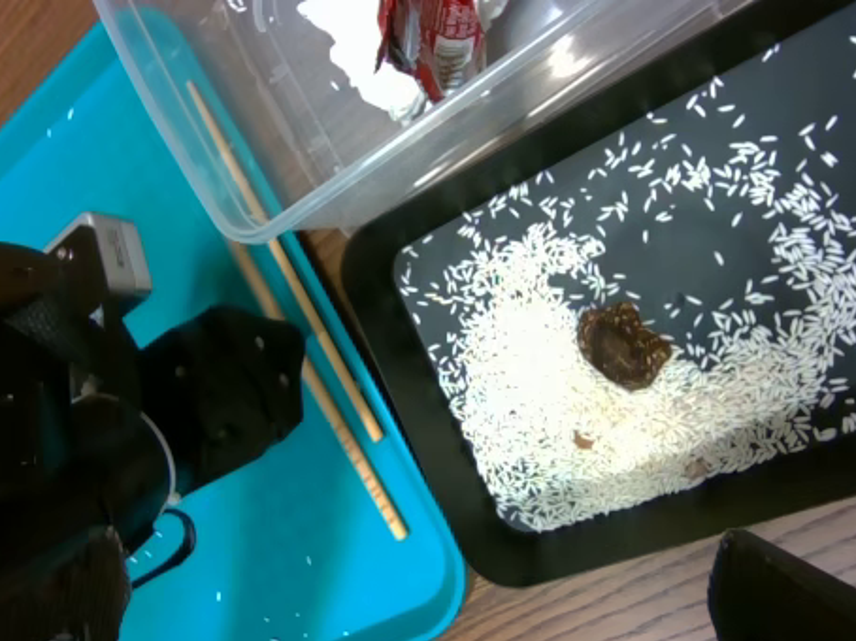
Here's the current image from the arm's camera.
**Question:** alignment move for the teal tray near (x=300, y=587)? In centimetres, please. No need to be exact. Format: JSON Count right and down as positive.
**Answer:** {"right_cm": -7, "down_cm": 22}

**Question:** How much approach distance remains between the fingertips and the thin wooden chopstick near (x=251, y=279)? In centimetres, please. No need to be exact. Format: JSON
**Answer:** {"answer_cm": 27}

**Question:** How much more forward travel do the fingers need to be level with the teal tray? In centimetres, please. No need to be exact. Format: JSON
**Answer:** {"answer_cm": 20}

